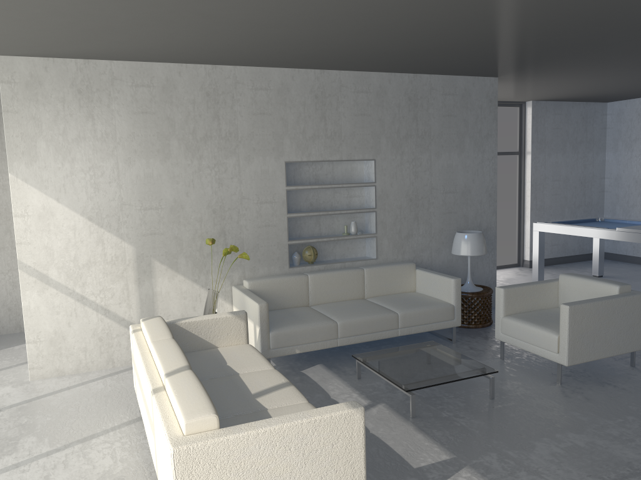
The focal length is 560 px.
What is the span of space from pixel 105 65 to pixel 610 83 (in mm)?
5624

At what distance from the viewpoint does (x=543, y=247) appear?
7165mm

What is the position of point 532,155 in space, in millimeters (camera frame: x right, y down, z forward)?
(3155, -1263, 8267)

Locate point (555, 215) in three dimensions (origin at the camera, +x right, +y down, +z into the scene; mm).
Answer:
(3628, -372, 8568)

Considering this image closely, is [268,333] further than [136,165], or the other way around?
[136,165]

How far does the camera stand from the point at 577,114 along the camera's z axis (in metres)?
8.53

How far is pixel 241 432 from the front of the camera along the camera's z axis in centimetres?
214

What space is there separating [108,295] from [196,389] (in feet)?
8.12

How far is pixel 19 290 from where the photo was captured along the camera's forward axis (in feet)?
18.9

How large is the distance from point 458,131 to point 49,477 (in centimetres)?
467

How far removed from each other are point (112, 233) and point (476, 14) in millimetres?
3167

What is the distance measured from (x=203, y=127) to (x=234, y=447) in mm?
3210

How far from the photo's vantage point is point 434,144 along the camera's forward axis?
5.65m

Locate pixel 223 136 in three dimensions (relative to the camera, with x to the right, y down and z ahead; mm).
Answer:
(-836, -896, 4799)

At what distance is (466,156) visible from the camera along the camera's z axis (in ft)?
19.1

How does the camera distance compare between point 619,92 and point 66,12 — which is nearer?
point 66,12

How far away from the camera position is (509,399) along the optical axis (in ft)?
12.3

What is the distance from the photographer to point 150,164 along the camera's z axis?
4.58 m

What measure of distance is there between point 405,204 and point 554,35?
209 cm

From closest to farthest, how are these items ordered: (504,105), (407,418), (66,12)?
(66,12) < (407,418) < (504,105)

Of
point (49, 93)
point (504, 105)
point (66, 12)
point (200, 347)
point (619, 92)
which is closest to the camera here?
point (66, 12)

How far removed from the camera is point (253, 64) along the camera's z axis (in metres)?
4.72

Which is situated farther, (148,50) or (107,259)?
(107,259)
